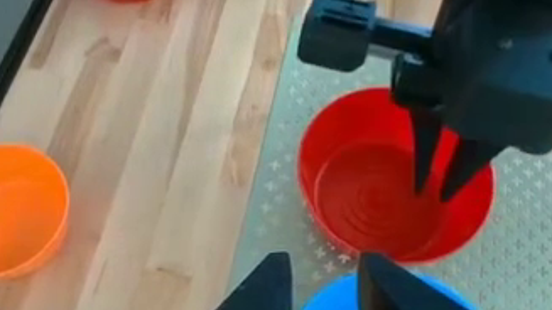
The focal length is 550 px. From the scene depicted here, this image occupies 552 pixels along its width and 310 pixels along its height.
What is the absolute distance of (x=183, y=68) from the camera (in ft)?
1.912

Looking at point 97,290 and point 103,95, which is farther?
point 103,95

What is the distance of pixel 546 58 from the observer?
8.28 inches

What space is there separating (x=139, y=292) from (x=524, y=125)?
35.4 centimetres

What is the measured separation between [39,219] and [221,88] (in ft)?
0.709

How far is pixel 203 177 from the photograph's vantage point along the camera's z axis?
522 millimetres

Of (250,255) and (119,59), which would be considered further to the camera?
(119,59)

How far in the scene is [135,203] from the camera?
506 mm

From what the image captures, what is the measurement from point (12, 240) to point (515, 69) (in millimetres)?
435

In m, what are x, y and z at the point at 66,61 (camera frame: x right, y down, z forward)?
(-0.217, -0.097, 0.581)

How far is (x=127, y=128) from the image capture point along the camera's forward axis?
544mm

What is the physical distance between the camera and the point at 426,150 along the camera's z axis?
307 millimetres

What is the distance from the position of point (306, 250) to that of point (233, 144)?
0.129m

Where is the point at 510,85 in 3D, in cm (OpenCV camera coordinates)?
(8.8, -2.6, 20.6)

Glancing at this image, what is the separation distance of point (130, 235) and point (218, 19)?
10.35 inches

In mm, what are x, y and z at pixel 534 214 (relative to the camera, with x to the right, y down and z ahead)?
(246, 57, 517)

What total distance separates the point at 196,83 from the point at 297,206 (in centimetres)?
17.1

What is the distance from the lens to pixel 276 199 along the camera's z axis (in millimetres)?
513

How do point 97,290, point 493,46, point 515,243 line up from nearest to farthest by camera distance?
point 493,46, point 97,290, point 515,243

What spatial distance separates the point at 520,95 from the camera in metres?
0.207

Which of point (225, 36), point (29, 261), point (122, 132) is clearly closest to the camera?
point (29, 261)

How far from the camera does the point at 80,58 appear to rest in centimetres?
58.3

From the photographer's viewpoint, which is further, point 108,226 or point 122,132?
point 122,132
